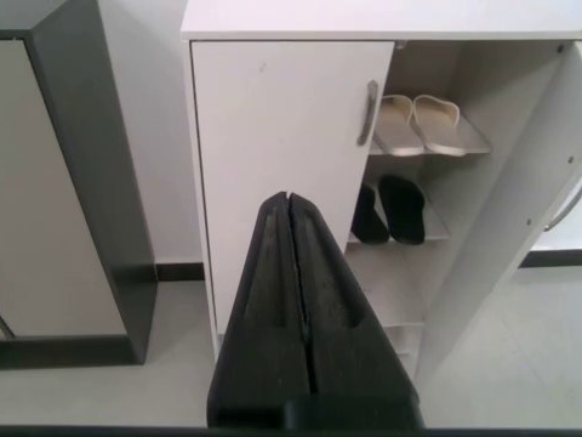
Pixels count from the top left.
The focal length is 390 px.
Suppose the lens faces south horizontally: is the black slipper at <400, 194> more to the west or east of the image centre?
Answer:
west
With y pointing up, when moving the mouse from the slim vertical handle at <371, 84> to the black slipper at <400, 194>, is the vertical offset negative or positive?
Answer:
negative
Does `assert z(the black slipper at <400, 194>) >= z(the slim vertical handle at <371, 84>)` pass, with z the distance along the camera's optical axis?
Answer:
yes
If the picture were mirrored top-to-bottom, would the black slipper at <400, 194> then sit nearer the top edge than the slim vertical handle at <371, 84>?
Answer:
yes
